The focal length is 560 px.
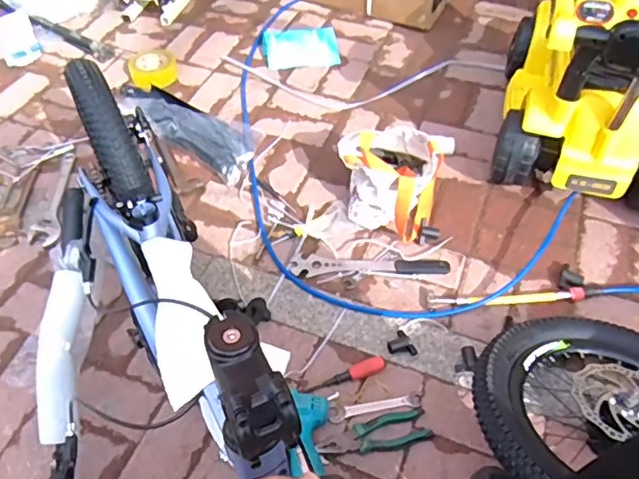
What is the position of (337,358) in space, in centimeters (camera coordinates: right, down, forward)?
(3.2, 21.2, 100.3)

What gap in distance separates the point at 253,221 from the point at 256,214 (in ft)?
0.08

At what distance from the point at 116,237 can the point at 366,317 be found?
48.4 cm

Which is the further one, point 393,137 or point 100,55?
point 100,55

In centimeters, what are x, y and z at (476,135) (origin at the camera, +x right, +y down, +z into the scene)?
(38.5, -25.6, 140.6)

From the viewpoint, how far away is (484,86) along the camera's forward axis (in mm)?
1571

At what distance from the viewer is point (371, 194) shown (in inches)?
46.51

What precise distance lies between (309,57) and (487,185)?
0.68 m

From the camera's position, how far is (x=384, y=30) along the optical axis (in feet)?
5.87

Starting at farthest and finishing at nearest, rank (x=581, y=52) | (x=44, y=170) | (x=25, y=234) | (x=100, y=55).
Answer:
1. (x=100, y=55)
2. (x=44, y=170)
3. (x=25, y=234)
4. (x=581, y=52)

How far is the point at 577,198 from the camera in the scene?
1.25 metres

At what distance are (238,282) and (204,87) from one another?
69.5 cm

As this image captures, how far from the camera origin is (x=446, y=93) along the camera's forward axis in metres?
1.54

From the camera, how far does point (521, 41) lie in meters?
1.49

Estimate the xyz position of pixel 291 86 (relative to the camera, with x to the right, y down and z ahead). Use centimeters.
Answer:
(-7.7, -42.3, 155.3)

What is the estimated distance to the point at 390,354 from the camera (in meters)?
1.01

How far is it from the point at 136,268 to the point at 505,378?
58.6 cm

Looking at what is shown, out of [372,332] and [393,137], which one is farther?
[393,137]

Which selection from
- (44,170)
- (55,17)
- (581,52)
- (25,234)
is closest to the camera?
(581,52)

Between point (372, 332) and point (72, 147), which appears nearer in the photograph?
point (372, 332)

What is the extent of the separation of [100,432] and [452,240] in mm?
768

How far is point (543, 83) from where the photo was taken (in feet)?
4.27

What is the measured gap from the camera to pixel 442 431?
0.92 m
